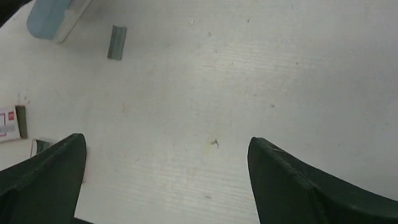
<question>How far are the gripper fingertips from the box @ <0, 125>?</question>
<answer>31.2 centimeters</answer>
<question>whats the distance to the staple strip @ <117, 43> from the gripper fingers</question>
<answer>21.9 centimeters</answer>
